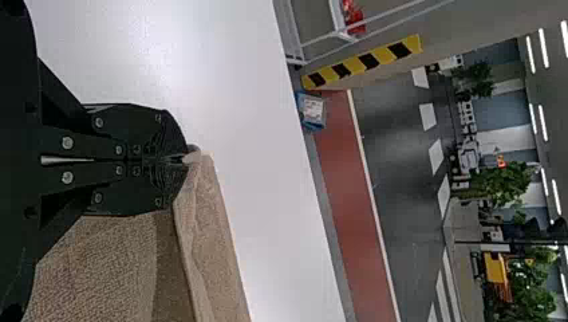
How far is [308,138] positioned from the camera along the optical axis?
6.979ft

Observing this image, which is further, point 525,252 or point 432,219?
point 525,252

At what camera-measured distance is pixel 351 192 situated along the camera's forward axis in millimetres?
2627

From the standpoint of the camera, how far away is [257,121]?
359 mm

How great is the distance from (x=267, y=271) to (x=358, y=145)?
2705 mm

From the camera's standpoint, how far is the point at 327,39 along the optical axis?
1.879 m

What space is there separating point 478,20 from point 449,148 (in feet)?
26.701

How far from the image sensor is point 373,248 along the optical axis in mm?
2857

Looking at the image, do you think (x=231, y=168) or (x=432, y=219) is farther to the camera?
(x=432, y=219)

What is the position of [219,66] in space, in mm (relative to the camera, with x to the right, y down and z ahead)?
(-72, -104, 322)

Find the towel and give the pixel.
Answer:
(206, 235)

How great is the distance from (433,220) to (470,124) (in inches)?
375.80

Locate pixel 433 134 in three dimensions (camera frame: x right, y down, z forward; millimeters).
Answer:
(3460, -578, 6700)

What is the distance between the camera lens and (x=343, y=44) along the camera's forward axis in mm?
1825

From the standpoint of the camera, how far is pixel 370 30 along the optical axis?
171.0 cm

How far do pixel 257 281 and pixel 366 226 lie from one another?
2.656 m

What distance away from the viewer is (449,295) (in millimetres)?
5179

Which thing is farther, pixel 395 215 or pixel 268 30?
pixel 395 215
